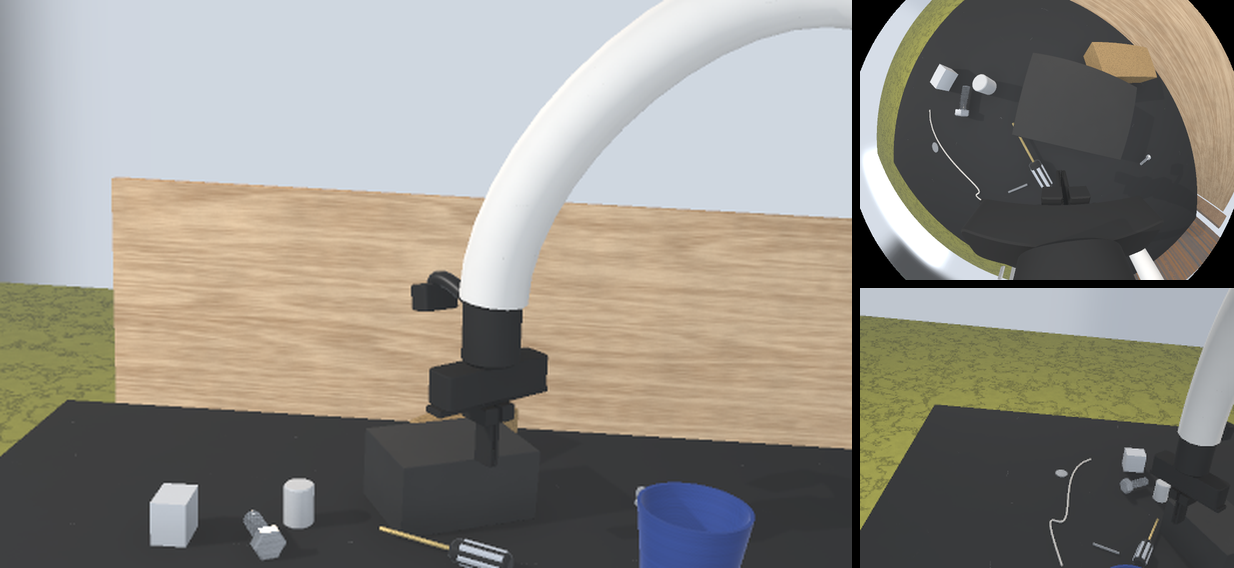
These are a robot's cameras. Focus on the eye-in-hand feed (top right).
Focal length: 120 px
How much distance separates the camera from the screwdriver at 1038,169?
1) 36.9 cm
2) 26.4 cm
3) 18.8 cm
3
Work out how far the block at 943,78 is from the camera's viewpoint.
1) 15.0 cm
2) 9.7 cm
1
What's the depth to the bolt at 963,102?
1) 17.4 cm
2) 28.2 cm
1
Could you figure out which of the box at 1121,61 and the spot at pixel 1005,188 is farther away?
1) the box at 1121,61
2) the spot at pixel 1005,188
2
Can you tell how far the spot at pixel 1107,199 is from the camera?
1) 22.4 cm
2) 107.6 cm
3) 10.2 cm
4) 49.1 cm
1
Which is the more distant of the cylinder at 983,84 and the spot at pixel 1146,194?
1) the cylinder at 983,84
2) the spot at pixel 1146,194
2
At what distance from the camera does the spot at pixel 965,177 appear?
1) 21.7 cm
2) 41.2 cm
1
